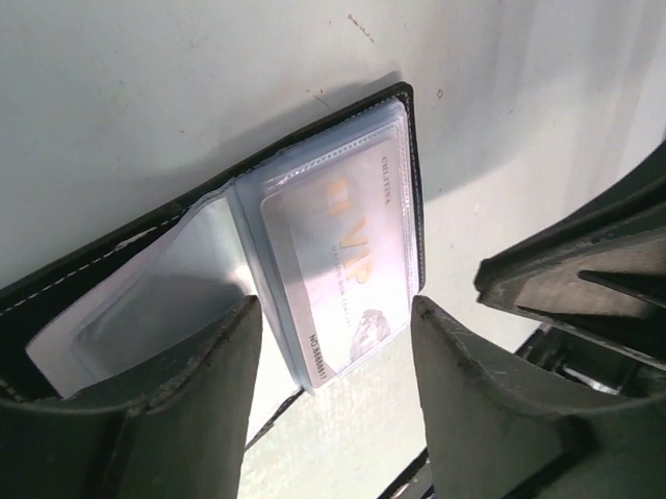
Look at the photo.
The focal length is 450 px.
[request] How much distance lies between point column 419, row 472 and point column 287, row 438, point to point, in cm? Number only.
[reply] 17.4
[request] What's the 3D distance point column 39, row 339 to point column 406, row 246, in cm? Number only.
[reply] 12.5
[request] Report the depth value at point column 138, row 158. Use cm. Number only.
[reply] 11.3
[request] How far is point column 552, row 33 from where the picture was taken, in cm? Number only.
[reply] 25.3
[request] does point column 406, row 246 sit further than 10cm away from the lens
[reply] yes
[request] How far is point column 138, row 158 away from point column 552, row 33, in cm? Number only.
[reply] 24.5
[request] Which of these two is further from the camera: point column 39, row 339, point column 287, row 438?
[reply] point column 287, row 438
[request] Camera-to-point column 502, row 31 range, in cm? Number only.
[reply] 21.4
